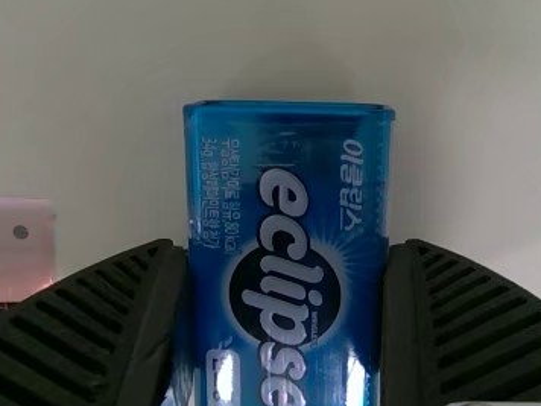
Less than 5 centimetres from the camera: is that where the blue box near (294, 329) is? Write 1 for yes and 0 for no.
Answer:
0
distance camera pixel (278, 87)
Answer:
Approximately 12.5 centimetres.
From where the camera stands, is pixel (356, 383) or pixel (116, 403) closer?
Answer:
Pixel (116, 403).
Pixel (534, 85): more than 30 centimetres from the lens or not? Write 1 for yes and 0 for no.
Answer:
0
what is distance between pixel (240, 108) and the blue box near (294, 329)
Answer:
Approximately 4.2 centimetres.
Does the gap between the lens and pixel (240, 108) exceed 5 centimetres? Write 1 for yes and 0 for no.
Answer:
1
